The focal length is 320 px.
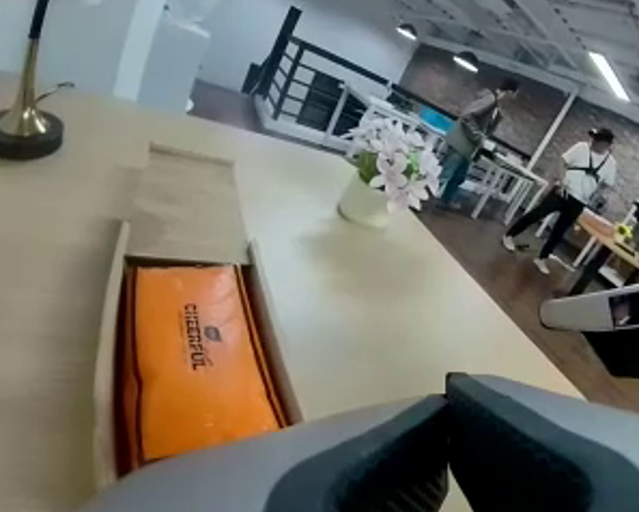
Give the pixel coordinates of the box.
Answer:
[106,319]

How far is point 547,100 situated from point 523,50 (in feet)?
3.233

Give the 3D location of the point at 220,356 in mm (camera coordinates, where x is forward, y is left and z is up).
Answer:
(215, 64, -63)

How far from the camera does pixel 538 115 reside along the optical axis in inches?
153.44

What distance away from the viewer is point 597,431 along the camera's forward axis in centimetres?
5.3

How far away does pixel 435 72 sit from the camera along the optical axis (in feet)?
16.103

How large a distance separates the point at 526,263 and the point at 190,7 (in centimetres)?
355.9

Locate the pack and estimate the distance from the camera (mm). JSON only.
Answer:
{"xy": [192, 356], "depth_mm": 208}

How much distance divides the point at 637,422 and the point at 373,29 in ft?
20.506

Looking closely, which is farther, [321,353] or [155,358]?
[321,353]

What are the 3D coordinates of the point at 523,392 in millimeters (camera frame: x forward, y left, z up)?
(80, -57, -43)

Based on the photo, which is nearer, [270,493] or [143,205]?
[270,493]

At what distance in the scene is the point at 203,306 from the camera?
0.244 meters

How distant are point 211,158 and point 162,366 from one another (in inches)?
12.91

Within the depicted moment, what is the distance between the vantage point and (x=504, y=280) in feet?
8.266

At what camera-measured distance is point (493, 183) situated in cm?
367.6

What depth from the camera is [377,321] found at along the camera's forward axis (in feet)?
1.363

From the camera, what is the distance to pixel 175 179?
1.254ft
